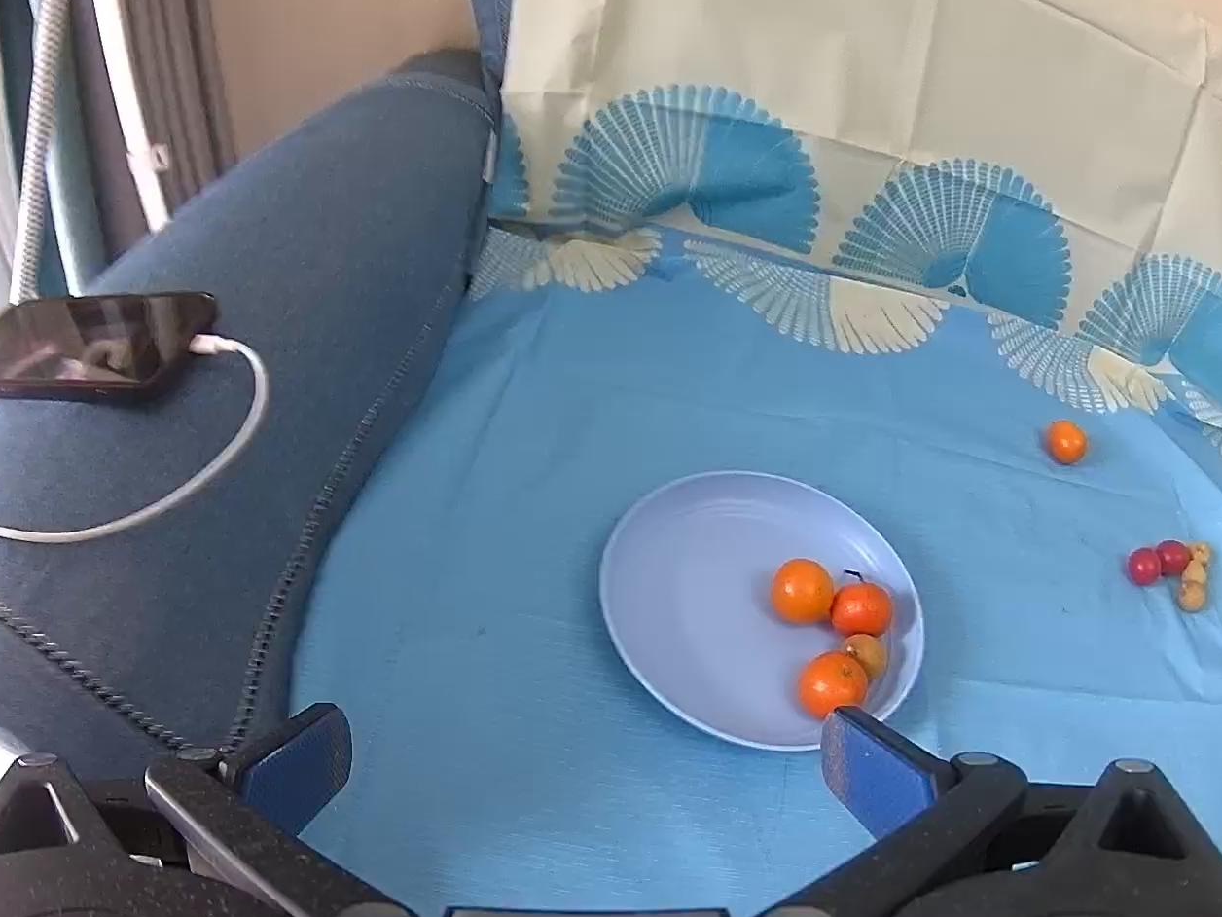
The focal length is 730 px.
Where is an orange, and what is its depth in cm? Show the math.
Location: (803, 586)
Endpoints: (802, 559), (802, 623)
Size in pixels = 623 − 559 = 64 px
True size ≈ 3.7 cm
Depth = focal length × true size / size in pixels = 730 × 3.7 / 64 = 42.2 cm
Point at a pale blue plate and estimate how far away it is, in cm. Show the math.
Location: (689, 565)
Endpoints: (616, 527), (906, 693)
Size in pixels = √((906 − 616)² + (693 − 527)²) = 334 px
True size ≈ 19.5 cm
Depth = focal length × true size / size in pixels = 730 × 19.5 / 334 = 42.6 cm
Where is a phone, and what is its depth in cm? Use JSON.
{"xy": [89, 345], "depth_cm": 28.7}
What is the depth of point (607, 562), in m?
0.409
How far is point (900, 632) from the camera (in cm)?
40.4
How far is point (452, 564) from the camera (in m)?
0.426
